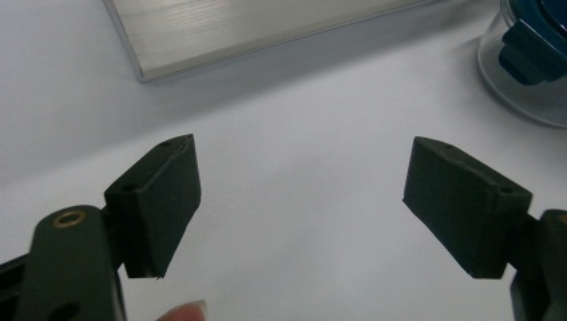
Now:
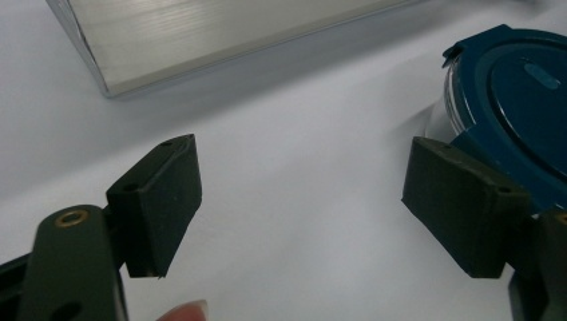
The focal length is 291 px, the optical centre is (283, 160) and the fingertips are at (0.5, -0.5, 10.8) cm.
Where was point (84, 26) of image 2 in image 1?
[123, 15]
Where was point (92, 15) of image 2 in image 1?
[130, 6]
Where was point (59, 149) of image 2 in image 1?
[97, 127]
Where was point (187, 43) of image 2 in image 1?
[216, 34]
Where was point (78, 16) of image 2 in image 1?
[117, 7]
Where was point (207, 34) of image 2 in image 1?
[234, 26]
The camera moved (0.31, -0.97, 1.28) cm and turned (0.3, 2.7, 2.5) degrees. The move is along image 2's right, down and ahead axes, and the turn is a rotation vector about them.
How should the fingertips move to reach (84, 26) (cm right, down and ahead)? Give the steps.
Match in image 1: (123, 15)
Lens distortion: small
With the camera's turn undone = (123, 15) rotated by (-0.3, -2.7, -2.5) degrees = (99, 20)
Shift in x = 99 - 84 = 15 px
Pixels from centre = 99 - 283 = -184 px
Depth = (focal length · move right - pixels from centre · move ahead) / shift = (291 · 0.31 - (-184) · 1.28) / 15 = (90.21 - (-235.52)) / 15 = 325.73 / 15 = 21.7 cm
Right of the camera ≈ -15.0 cm
Down from the camera ≈ -10.2 cm
From the fingertips = (right, down, depth) - fingertips = (-15.0, -10.2, 21.7) - (0.5, -0.5, 10.8) = (-15.5, -9.7, 10.9) cm
Between the fingers? no
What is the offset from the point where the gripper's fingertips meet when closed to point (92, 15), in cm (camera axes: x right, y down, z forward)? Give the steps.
Match in image 1: (130, 6)
Lens distortion: small
With the camera's turn undone = (130, 6) rotated by (-0.3, -2.7, -2.5) degrees = (106, 11)
Shift in x = 106 - 92 = 14 px
Pixels from centre = 106 - 283 = -177 px
Depth = (focal length · move right - pixels from centre · move ahead) / shift = (291 · 0.31 - (-177) · 1.28) / 14 = (90.21 - (-226.56)) / 14 = 316.77 / 14 = 22.6 cm
Right of the camera ≈ -15.0 cm
Down from the camera ≈ -11.4 cm
From the fingertips = (right, down, depth) - fingertips = (-15.0, -11.4, 22.6) - (0.5, -0.5, 10.8) = (-15.5, -10.9, 11.8) cm
Between the fingers? no
